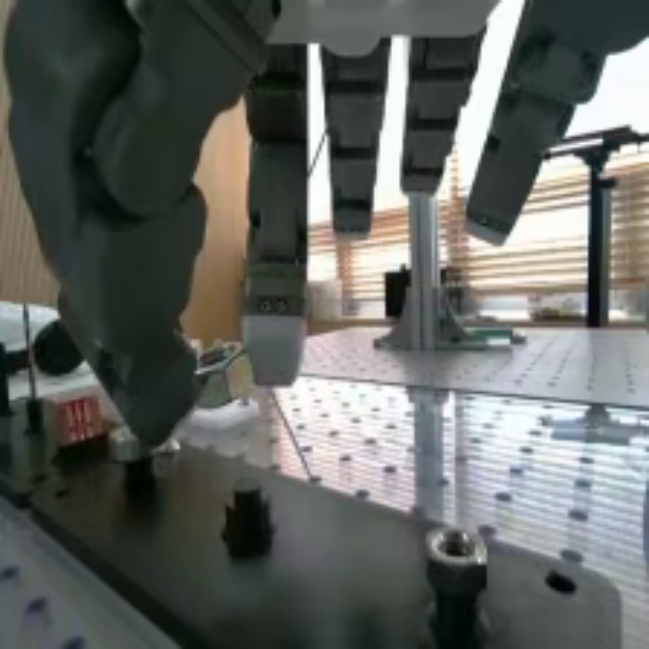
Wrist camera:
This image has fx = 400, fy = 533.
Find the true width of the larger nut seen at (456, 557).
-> 1 centimeter
